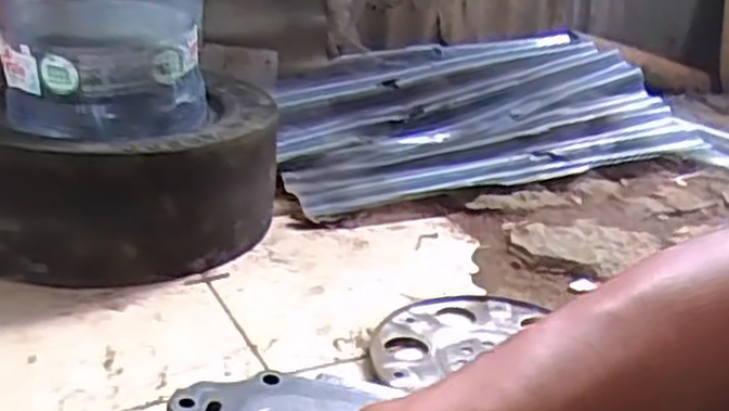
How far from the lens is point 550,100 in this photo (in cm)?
162.3

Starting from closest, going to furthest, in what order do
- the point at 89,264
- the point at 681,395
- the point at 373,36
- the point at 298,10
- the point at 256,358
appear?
the point at 681,395 < the point at 256,358 < the point at 89,264 < the point at 298,10 < the point at 373,36

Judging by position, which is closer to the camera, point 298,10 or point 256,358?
point 256,358

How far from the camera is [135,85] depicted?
1.014 m

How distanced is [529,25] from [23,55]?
4.431 feet

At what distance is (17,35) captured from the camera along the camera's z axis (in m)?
1.004

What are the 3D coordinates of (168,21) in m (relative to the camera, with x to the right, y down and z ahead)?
(-0.249, -0.235, 1.079)

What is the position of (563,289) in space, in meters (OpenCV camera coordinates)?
(0.263, 0.110, 1.086)

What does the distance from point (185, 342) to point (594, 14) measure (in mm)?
1549

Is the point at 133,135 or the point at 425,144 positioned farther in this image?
the point at 425,144

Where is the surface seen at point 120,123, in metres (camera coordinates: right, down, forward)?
(-0.303, -0.103, 1.057)

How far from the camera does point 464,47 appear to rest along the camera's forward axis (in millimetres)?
1676

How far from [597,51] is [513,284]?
0.835 m

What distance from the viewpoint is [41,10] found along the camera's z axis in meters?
1.000

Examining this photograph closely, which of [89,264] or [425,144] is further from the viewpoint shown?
[425,144]

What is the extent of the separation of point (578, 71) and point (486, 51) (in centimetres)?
19.5

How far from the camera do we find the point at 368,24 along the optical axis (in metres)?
1.714

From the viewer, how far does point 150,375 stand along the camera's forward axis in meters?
0.841

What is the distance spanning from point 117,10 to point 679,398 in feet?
2.860

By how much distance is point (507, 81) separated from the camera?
1654mm

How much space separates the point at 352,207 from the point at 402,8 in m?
0.637

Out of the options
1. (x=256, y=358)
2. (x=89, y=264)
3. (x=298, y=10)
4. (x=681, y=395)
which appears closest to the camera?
(x=681, y=395)

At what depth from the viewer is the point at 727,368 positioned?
1.183 feet
